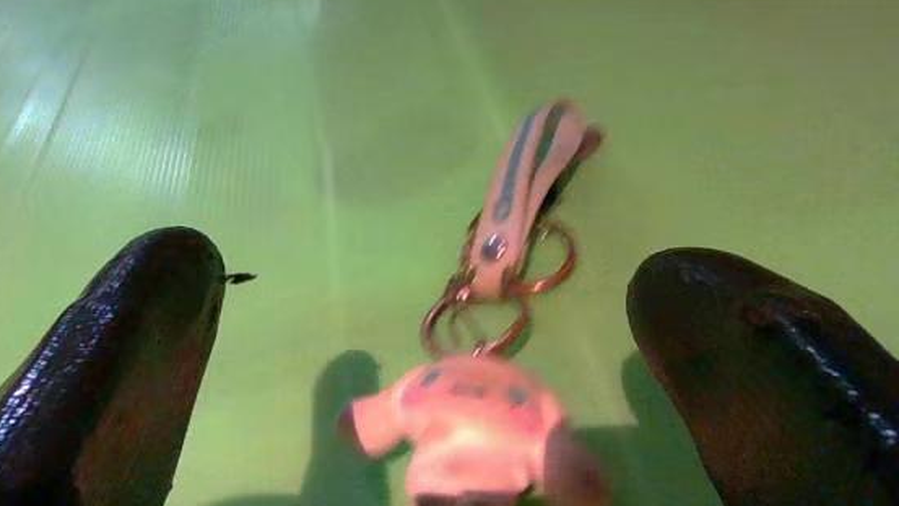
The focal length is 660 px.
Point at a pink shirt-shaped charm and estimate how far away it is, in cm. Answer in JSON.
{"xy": [488, 431], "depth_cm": 12.0}
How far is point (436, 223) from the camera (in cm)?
20.2
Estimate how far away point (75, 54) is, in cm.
34.4
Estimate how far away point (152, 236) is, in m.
0.092
